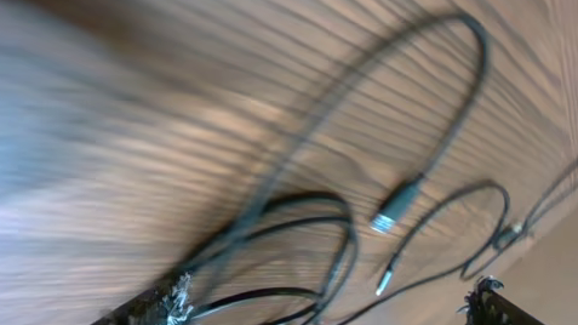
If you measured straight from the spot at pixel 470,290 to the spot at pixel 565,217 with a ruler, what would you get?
315 millimetres
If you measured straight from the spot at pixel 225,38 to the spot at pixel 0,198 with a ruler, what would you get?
77 millimetres
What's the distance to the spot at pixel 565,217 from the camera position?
859 millimetres
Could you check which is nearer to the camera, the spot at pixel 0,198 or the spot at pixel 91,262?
The spot at pixel 0,198
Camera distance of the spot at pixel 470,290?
779 millimetres
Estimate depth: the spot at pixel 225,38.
118 millimetres
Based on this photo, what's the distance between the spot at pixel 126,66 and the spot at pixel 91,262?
83 millimetres
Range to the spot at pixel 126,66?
109 millimetres
